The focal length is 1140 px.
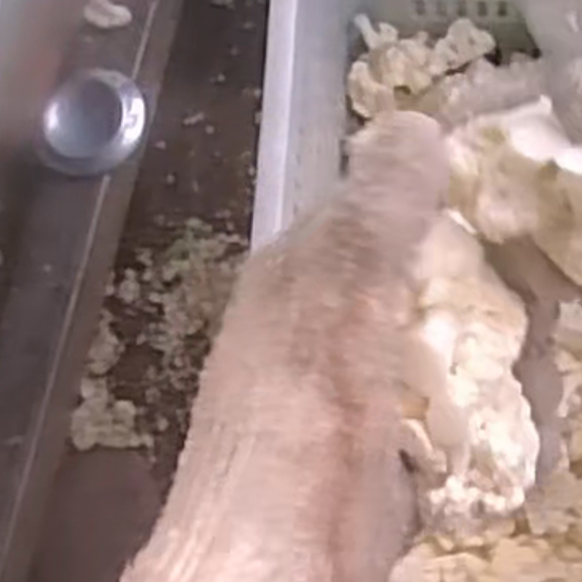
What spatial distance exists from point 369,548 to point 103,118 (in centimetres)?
40.3

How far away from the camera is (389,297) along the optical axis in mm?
298

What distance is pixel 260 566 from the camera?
11.57 inches

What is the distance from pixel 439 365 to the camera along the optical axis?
0.314 meters

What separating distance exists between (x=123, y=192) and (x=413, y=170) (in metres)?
0.415

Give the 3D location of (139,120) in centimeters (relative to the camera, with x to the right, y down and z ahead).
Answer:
(-8.4, -9.7, 66.0)

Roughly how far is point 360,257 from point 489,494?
0.085 m

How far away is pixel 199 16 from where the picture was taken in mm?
919

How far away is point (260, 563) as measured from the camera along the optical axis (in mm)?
294

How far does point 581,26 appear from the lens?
31.5cm

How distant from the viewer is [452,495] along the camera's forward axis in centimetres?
32.2

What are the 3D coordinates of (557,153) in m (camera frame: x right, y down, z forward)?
(0.070, -0.036, 0.295)

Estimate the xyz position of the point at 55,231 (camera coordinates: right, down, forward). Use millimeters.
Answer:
(-129, -34, 660)

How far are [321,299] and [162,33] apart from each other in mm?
448

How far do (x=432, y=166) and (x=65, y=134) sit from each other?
0.397 metres

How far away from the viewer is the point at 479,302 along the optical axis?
1.088 ft

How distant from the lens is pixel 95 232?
2.170 feet
